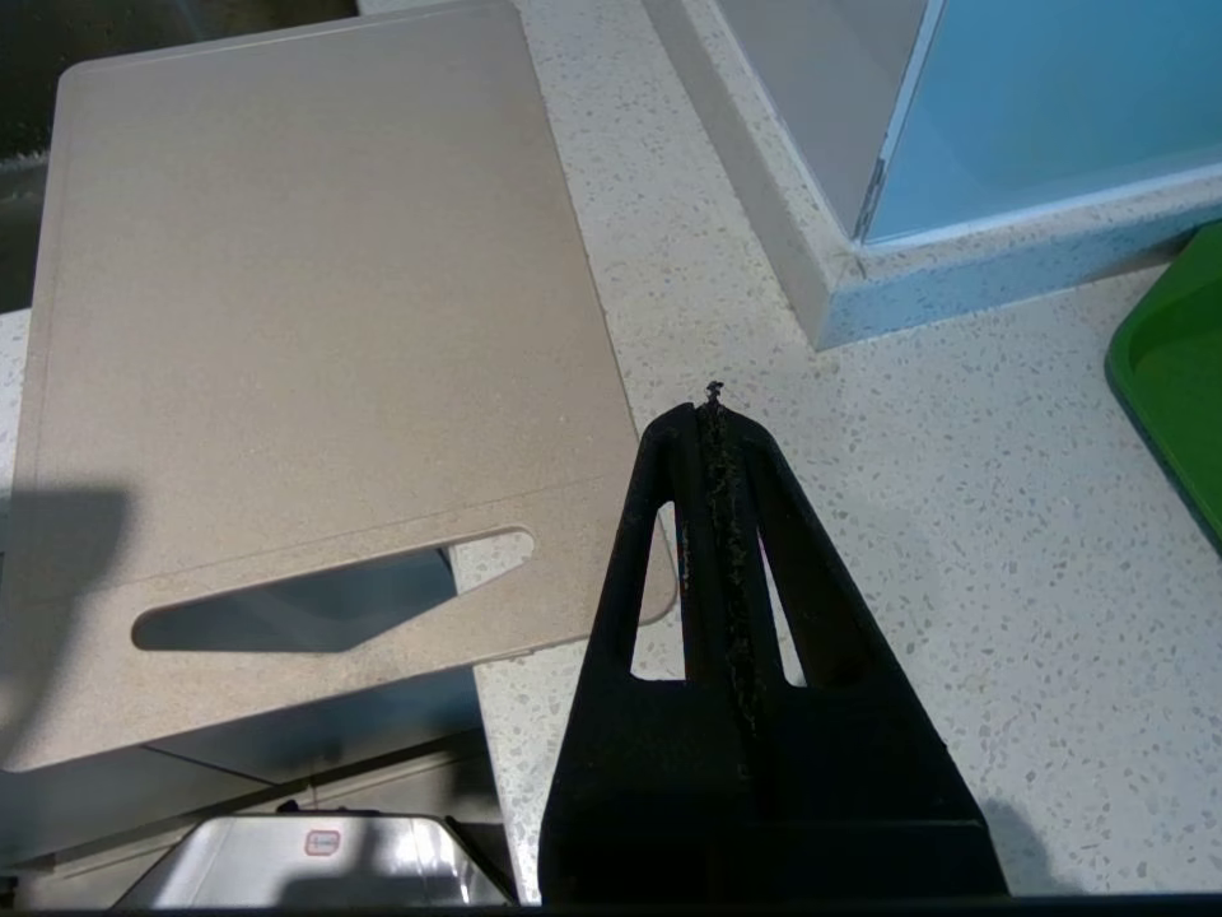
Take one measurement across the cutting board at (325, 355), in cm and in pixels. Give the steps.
Real size: about 26.4 cm
Opposite edges: (19, 425), (597, 293)
Size in pixels = sqrt((597 - 19)^2 + (425 - 293)^2) = 593 px
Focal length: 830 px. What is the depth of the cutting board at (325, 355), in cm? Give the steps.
Distance from the camera = focal length * real size / size in pixels = 830 * 26.4 / 593 = 37.0 cm
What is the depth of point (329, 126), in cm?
44.2
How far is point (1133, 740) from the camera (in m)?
0.293
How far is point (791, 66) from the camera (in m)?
0.340
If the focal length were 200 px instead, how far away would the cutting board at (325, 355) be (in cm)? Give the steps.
Distance from the camera = focal length * real size / size in pixels = 200 * 26.4 / 593 = 8.9 cm
